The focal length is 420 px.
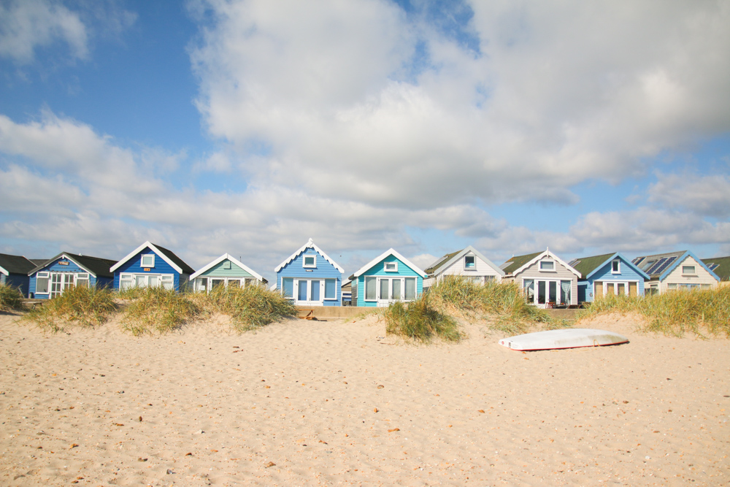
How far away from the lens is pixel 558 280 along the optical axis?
31.3 m

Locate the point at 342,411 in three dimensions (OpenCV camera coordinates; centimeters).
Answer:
(-40, 299, 753)

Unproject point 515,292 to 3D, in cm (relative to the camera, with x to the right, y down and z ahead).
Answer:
(567, 185, 1599)

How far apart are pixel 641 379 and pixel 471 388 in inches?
164

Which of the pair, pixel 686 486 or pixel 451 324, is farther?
pixel 451 324

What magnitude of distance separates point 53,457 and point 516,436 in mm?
6333

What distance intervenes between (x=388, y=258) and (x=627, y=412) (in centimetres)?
2073

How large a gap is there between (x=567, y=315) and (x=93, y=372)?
18.6 metres

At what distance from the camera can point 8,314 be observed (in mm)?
14969

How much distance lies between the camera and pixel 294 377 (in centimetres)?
938

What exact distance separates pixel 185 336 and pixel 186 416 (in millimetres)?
6529

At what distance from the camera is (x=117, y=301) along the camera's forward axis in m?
14.8

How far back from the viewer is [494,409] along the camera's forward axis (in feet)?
25.5

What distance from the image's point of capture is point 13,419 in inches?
251

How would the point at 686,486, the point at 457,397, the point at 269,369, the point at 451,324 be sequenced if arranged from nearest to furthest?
the point at 686,486 → the point at 457,397 → the point at 269,369 → the point at 451,324

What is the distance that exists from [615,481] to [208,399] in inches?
256

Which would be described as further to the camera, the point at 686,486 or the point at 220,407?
the point at 220,407

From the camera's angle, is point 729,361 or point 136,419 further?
point 729,361

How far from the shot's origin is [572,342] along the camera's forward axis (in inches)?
488

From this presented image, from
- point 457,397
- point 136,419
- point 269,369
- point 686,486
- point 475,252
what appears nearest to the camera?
point 686,486

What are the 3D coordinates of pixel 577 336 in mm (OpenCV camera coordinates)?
(6326, 2778, 12586)

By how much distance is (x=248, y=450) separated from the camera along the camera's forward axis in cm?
579

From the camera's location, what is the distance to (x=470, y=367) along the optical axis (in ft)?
35.0
